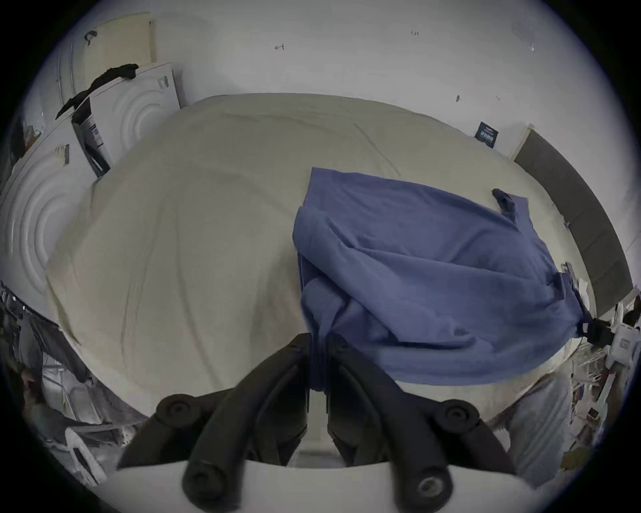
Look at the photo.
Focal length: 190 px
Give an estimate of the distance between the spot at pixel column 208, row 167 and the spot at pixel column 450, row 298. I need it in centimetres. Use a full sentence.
The vector from the spot at pixel column 208, row 167 to the spot at pixel column 450, row 298 has a length of 41.8cm.
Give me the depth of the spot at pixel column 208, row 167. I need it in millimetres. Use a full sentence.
The spot at pixel column 208, row 167 lies at roughly 280mm from the camera.
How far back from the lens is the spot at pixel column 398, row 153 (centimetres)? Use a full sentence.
Looking through the camera, the spot at pixel column 398, row 153 is about 35.4cm away.
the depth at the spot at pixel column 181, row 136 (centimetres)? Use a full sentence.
From the viewpoint of this photo, the spot at pixel column 181, row 136 is 37.7cm away.
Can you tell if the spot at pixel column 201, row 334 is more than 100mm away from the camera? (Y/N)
Y
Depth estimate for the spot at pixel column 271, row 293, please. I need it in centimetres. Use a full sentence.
From where the picture was taken, the spot at pixel column 271, row 293 is about 17.8cm away.
